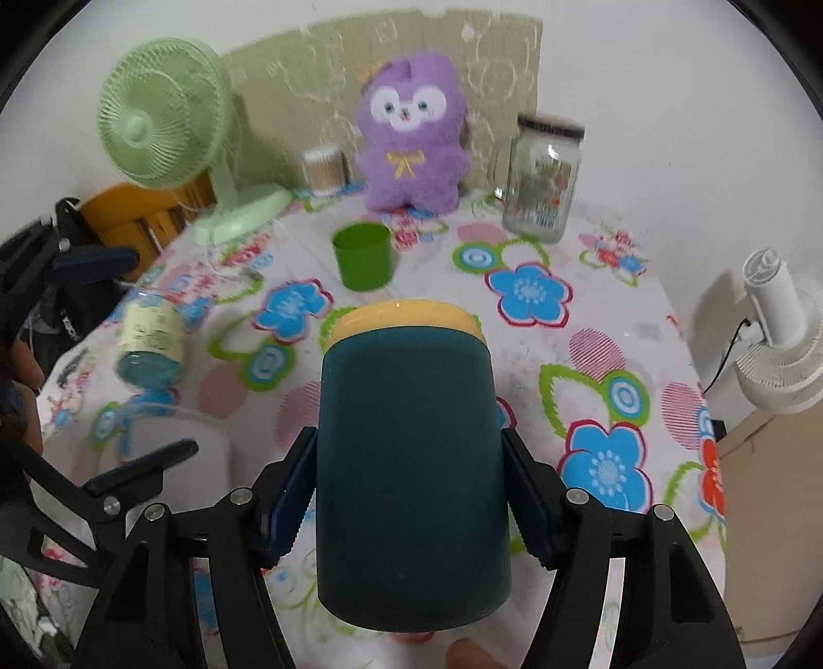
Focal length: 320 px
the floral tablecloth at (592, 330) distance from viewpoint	24.2cm
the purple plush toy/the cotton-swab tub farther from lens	The cotton-swab tub
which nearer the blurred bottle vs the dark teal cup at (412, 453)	The dark teal cup
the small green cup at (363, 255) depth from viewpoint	25.1cm
